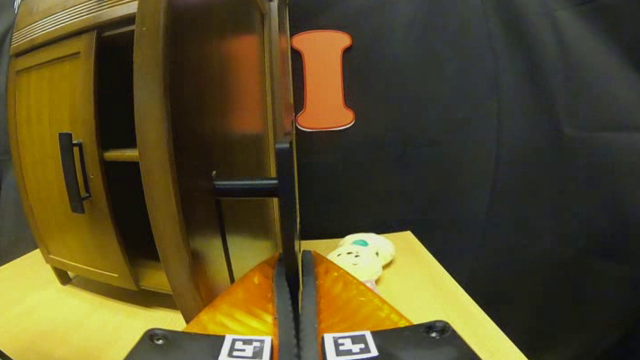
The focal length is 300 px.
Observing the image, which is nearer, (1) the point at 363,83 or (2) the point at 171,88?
(2) the point at 171,88

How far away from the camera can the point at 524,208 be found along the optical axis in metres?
0.783

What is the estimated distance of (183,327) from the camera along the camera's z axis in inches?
16.13

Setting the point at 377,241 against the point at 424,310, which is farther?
the point at 377,241

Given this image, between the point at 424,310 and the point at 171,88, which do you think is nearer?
the point at 171,88

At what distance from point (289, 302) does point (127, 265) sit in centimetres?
43.1

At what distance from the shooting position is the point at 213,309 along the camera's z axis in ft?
0.294

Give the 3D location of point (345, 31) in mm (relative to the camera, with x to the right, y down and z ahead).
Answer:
(80, -451, 685)

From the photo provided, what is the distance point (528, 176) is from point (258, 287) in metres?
0.951

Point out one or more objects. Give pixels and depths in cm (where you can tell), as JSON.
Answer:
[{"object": "plush toy", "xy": [363, 254], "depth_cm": 58.0}, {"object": "table", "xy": [69, 332]}]

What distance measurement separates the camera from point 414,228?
2.836 ft

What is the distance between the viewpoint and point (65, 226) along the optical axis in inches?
13.71

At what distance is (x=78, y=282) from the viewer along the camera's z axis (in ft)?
1.487

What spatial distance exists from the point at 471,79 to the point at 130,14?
2.857 feet

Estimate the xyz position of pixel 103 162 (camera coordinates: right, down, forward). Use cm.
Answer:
(-31.6, -1.6, 33.6)

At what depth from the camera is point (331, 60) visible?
71.2cm

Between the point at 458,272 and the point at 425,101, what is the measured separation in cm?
67.3

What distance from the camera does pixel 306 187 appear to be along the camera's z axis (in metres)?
0.818
